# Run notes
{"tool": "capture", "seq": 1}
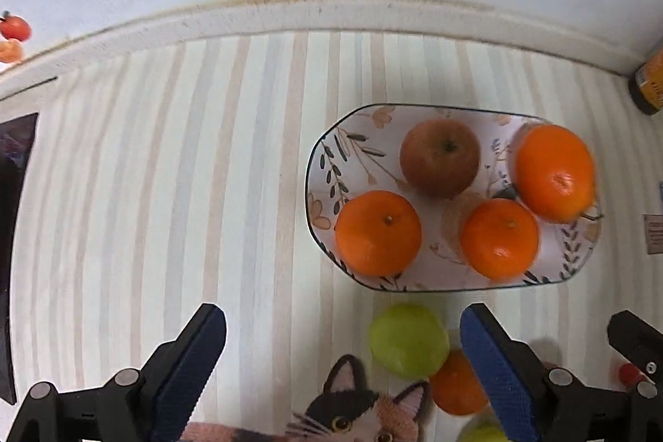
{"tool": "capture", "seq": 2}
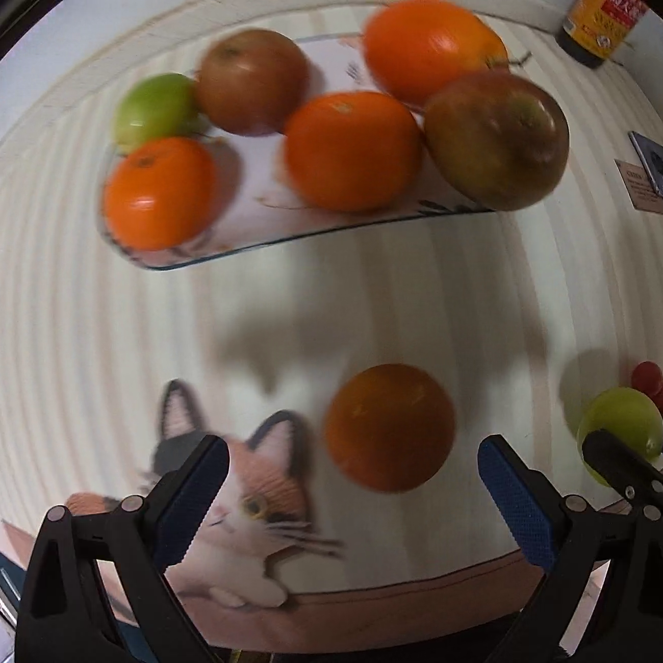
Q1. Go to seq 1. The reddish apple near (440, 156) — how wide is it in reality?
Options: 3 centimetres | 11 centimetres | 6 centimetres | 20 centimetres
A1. 6 centimetres

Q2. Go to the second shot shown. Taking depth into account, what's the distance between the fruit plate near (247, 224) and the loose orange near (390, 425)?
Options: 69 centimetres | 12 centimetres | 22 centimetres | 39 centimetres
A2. 12 centimetres

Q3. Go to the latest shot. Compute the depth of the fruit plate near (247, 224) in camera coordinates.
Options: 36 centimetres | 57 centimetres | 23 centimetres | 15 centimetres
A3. 15 centimetres

